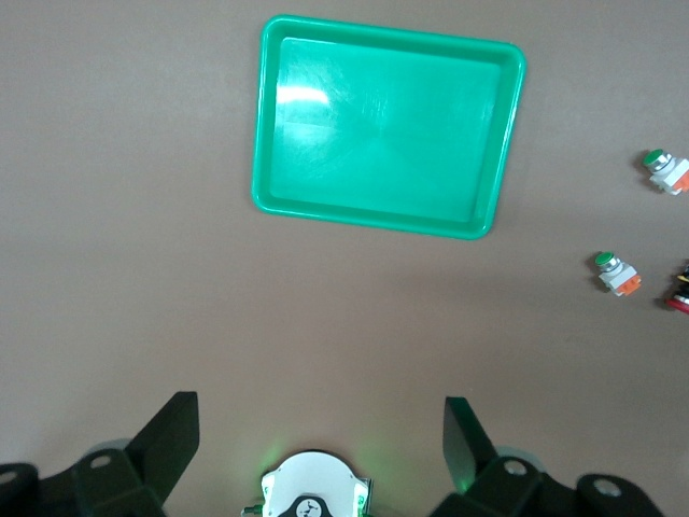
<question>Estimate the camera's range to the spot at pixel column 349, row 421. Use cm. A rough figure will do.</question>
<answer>70 cm.</answer>
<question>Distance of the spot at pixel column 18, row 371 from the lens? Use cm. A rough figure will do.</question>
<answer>70 cm.</answer>
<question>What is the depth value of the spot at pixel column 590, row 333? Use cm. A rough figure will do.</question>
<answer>64 cm.</answer>
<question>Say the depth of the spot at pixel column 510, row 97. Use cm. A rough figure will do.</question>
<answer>53 cm.</answer>
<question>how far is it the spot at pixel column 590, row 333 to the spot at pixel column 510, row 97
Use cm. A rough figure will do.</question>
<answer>38 cm.</answer>
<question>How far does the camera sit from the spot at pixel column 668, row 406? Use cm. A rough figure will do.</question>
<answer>67 cm.</answer>
